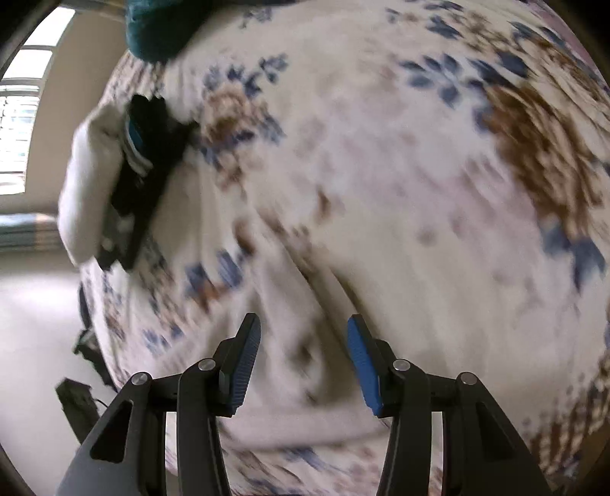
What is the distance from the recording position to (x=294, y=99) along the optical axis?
22.2cm

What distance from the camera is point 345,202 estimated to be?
0.203 metres

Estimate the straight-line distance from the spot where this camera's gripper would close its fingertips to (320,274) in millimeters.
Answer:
89

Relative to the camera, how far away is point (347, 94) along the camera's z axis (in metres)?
0.194

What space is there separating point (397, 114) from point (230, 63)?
0.283 m

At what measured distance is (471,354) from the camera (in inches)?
5.84

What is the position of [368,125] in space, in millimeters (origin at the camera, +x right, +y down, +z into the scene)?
(60, -123, 188)

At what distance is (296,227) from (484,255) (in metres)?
0.175

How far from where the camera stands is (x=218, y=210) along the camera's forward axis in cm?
28.2

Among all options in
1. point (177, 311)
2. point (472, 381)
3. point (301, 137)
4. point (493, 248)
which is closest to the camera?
point (472, 381)

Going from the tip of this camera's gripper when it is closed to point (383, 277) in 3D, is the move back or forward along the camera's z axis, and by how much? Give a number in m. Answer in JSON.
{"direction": "forward", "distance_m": 0.059}

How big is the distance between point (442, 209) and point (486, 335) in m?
0.113

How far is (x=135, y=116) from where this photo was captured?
0.268 meters

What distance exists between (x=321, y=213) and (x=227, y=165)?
15.0cm

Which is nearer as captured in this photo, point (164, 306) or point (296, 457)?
point (296, 457)

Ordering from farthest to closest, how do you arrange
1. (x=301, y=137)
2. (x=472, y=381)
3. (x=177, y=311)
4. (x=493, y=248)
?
1. (x=177, y=311)
2. (x=301, y=137)
3. (x=493, y=248)
4. (x=472, y=381)

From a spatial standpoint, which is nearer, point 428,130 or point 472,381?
point 472,381

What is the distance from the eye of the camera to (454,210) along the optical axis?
0.158m

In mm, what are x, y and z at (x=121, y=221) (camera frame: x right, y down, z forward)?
(-318, -63, 313)

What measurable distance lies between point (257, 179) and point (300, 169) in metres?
0.056

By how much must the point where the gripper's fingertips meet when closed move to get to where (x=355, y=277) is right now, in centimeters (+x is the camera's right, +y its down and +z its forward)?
(4.3, -1.9, 7.1)

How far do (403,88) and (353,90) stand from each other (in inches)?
2.04

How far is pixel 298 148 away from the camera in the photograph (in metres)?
0.224

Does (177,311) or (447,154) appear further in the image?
(177,311)

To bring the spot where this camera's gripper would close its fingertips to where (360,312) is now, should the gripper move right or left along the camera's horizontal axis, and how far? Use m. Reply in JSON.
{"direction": "right", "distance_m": 0.048}

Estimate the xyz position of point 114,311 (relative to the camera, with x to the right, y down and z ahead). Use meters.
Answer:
(-0.524, 0.149, 0.480)

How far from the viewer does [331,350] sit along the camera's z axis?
202 mm
